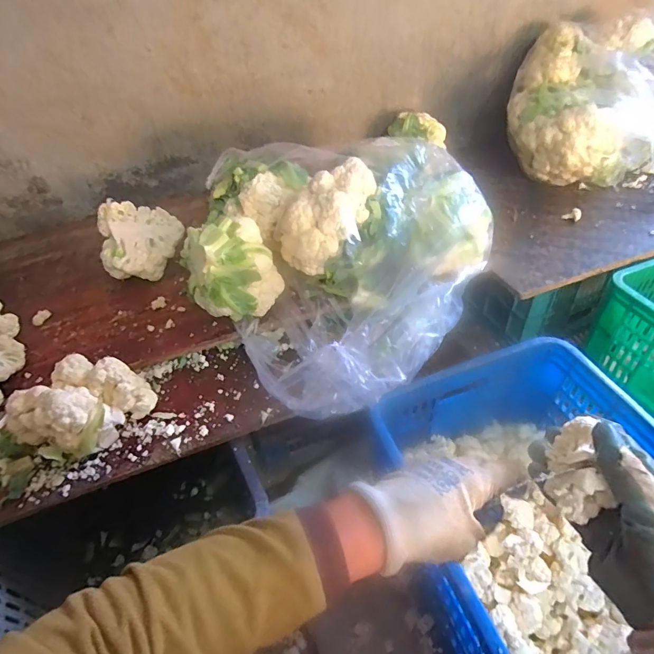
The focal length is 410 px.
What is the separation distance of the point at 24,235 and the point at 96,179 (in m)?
0.22

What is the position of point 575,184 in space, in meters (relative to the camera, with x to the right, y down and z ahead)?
(0.616, -0.354, 1.011)

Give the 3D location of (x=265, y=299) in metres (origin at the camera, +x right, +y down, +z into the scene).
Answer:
(-0.096, -0.043, 0.643)

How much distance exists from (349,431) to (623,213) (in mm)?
754

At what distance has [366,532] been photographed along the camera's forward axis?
11.64 inches

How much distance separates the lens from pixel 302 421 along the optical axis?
2.677 ft

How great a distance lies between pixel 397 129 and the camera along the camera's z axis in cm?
108.7

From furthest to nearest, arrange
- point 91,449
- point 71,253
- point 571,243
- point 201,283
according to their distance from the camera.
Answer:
point 71,253 > point 571,243 > point 201,283 > point 91,449

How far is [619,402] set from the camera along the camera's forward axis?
1.935 feet

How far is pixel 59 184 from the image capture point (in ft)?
3.30

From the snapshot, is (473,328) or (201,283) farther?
(473,328)

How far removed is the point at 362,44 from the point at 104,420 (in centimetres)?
103.2

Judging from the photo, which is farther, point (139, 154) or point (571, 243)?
point (139, 154)

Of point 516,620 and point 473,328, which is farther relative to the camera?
point 473,328

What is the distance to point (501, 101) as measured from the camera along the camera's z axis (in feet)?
3.91

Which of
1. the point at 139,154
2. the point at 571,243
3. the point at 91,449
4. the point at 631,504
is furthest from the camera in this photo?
the point at 139,154

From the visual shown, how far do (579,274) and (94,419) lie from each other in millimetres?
819

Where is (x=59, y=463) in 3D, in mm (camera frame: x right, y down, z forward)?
(-351, 179, 536)

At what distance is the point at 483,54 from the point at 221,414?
1.22m

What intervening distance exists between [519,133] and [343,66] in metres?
0.47

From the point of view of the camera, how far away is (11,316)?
656 millimetres

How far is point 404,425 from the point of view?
0.66 meters

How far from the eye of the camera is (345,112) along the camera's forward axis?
1.11m
